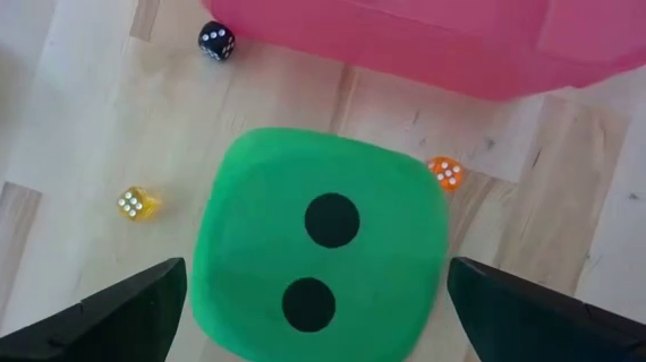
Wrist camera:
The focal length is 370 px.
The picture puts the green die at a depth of 0.109 meters.
